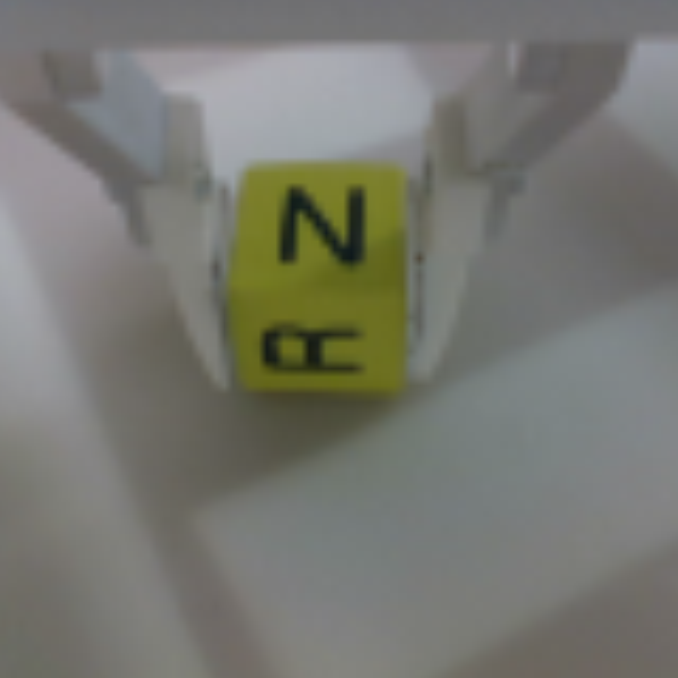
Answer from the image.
Range to the spot at pixel (38, 614)?

~15.6 centimetres

Range to the yellow block @ (326, 275)?

~16.4 centimetres

Range to the spot at pixel (216, 419)?

~17.9 centimetres

Range to the spot at pixel (309, 504)?

~17.0 centimetres

Range to the spot at pixel (639, 631)?

~15.8 centimetres

Range to the spot at pixel (80, 656)?

~15.2 centimetres

What is the distance between the camera and the spot at pixel (343, 233)?

~16.7 centimetres

Estimate the true distance between the spot at pixel (38, 614) and the spot at pixel (309, 504).

~5.1 centimetres

